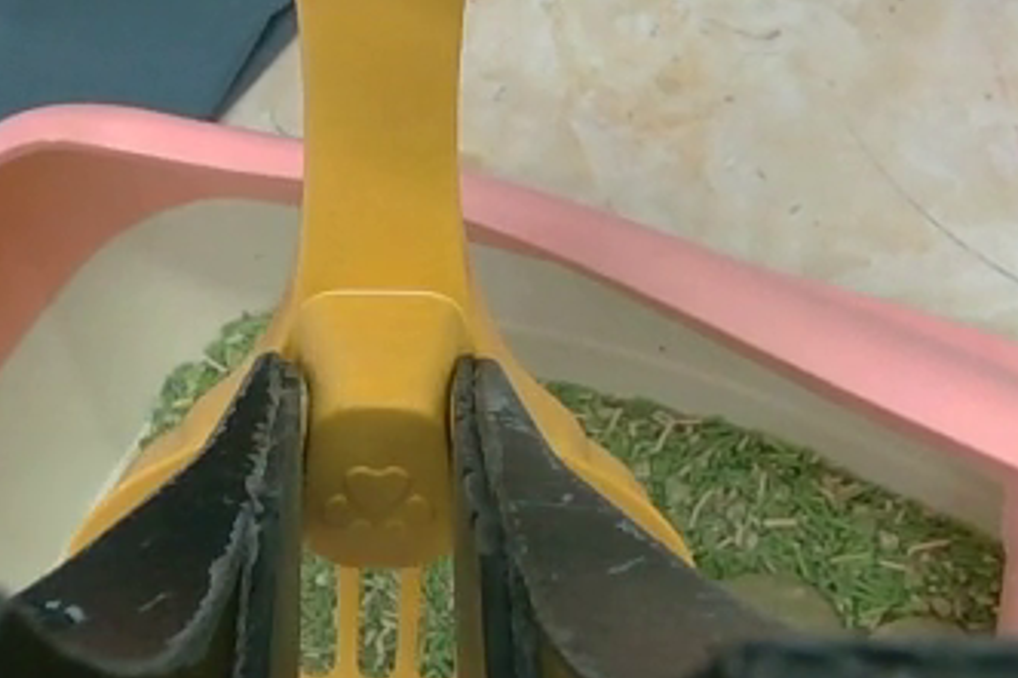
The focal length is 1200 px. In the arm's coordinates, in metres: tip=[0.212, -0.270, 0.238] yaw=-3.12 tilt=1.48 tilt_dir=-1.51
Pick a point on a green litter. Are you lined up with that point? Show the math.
Green litter: pixel (817, 544)
Going straight down, the gripper lands at: (388, 392)
Error right in the picture ≈ 0.040 m
Error up in the picture ≈ 0.044 m (as if seen from straight overhead; perspective puts the point's pixel below the landing spot)
Picture right, in the arm's axes = (cos(yaw), sin(yaw)) = (cos(-3.12), sin(-3.12)) = (-1.000, -0.022)
Picture up, in the arm's axes = (-sin(yaw), cos(yaw)) = (0.022, -1.000)
Move = error right · picture right + error up · picture up = 0.040 · (-1.000, -0.022) + 0.044 · (0.022, -1.000) = (-0.039, -0.045) m
Goal = tip + move = (0.212, -0.270) + (-0.039, -0.045) = (0.173, -0.315) m
Length of the move = √((-0.039)² + (-0.045)²) = 0.060 m
Lined up (within 0.02 m)? 0.060 ≥ 0.02, so no
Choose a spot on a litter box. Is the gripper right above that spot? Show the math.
Litter box: pixel (96, 243)
Going straight down, the gripper lands at: (388, 392)
Error right in the picture ≈ -0.141 m
Error up in the picture ≈ 0.133 m
Picture right, in the arm's axes = (cos(yaw), sin(yaw)) = (cos(-3.12), sin(-3.12)) = (-1.000, -0.022)
Picture up, in the arm's axes = (-sin(yaw), cos(yaw)) = (0.022, -1.000)
Move = error right · picture right + error up · picture up = -0.141 · (-1.000, -0.022) + 0.133 · (0.022, -1.000) = (0.144, -0.130) m
Goal = tip + move = (0.212, -0.270) + (0.144, -0.130) = (0.356, -0.400) m
Length of the move = √(0.144² + (-0.130)²) = 0.194 m
Lined up (within 0.02 m)? 0.194 ≥ 0.02, so no
